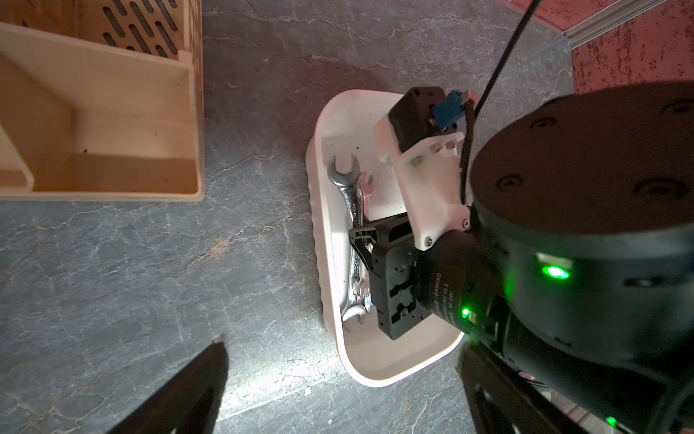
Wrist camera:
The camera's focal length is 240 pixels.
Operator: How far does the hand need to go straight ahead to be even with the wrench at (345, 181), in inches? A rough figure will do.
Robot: 7 inches.
